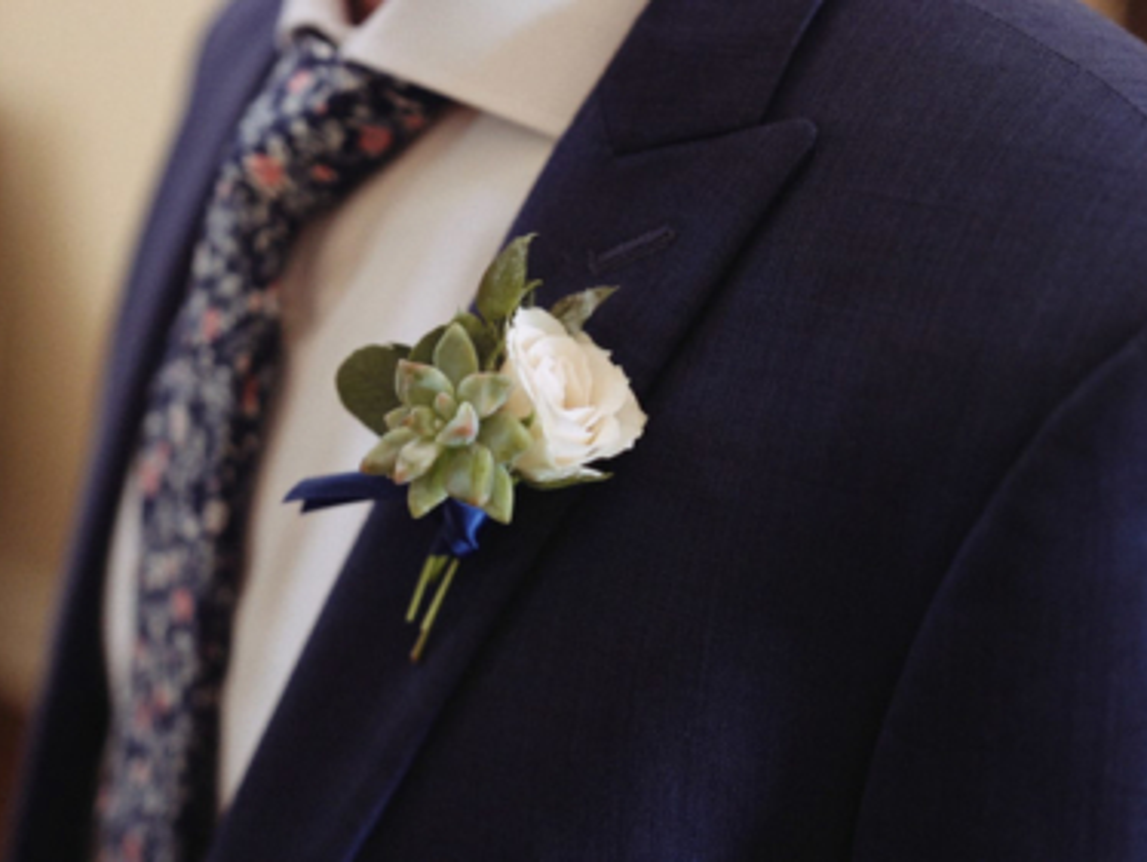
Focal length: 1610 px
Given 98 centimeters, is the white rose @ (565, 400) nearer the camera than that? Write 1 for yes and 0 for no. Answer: 1
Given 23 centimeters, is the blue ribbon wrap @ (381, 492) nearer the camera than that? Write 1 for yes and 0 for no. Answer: 0
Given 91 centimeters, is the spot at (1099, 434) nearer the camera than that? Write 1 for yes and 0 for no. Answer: 1
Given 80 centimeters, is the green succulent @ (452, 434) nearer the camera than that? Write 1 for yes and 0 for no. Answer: 1
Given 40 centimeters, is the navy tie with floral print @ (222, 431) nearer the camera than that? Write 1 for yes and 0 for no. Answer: 0
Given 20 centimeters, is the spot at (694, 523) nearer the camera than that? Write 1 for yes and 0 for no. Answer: 0
